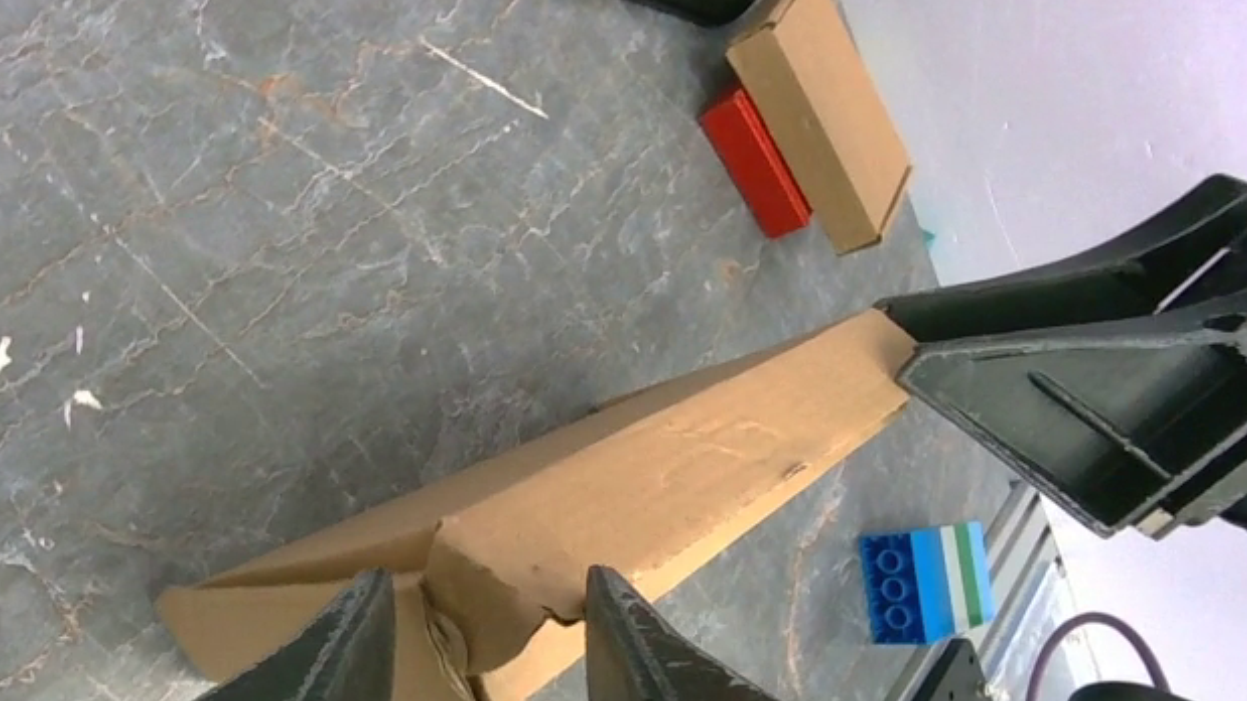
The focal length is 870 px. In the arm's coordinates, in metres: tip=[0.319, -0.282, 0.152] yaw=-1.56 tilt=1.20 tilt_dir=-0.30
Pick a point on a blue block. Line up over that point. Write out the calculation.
Blue block: pixel (925, 565)
Going straight down, the gripper lands at: (478, 587)
Error right in the image ~ 0.403 m
Error up in the image ~ 0.041 m
Image right, in the arm's axes = (cos(yaw), sin(yaw)) = (cos(-1.56), sin(-1.56)) = (0.011, -1.000)
Image up, in the arm's axes = (-sin(yaw), cos(yaw)) = (1.000, 0.011)
Move = error right * image right + error up * image up = 0.403 * (0.011, -1.000) + 0.041 * (1.000, 0.011) = (0.045, -0.403) m
New position = tip + move = (0.319, -0.282) + (0.045, -0.403) = (0.364, -0.685) m
Distance to move = sqrt(0.045**2 + (-0.403)**2) = 0.406 m
Lined up to begin with (within 0.02 m)? 0.406 >= 0.02, so no
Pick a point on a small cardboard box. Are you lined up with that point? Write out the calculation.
Small cardboard box: pixel (645, 484)
Going straight down, the gripper lands at: (478, 587)
Error right in the image ~ 0.042 m
Error up in the image ~ 0.024 m
Image right, in the arm's axes = (cos(yaw), sin(yaw)) = (cos(-1.56), sin(-1.56)) = (0.011, -1.000)
Image up, in the arm's axes = (-sin(yaw), cos(yaw)) = (1.000, 0.011)
Move = error right * image right + error up * image up = 0.042 * (0.011, -1.000) + 0.024 * (1.000, 0.011) = (0.024, -0.042) m
New position = tip + move = (0.319, -0.282) + (0.024, -0.042) = (0.343, -0.324) m
Distance to move = sqrt(0.024**2 + (-0.042)**2) = 0.048 m
Lined up (within 0.02 m)? 0.048 >= 0.02, so no
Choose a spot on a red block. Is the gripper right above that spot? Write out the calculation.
Red block: pixel (742, 142)
Going straight down, the gripper lands at: (478, 587)
Error right in the image ~ 0.266 m
Error up in the image ~ 0.256 m
Image right, in the arm's axes = (cos(yaw), sin(yaw)) = (cos(-1.56), sin(-1.56)) = (0.011, -1.000)
Image up, in the arm's axes = (-sin(yaw), cos(yaw)) = (1.000, 0.011)
Move = error right * image right + error up * image up = 0.266 * (0.011, -1.000) + 0.256 * (1.000, 0.011) = (0.259, -0.263) m
New position = tip + move = (0.319, -0.282) + (0.259, -0.263) = (0.578, -0.545) m
Distance to move = sqrt(0.259**2 + (-0.263)**2) = 0.369 m
Lined up (within 0.02 m)? 0.369 >= 0.02, so no
